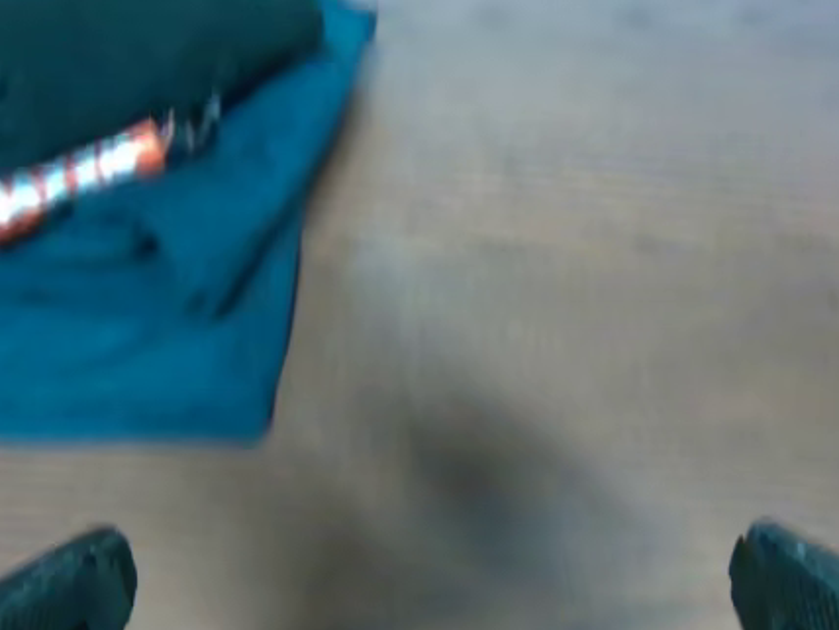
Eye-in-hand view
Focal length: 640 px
1. In this wrist-cam shot, is the blue cloth near <40, 313> on the left or the right side of the fingers?
[1] right
[2] left
[2] left
2. How far is it, along the gripper's heading, from the fingertips to the blue cloth near <40, 313>?
[1] 17 centimeters
[2] 10 centimeters
[1] 17 centimeters
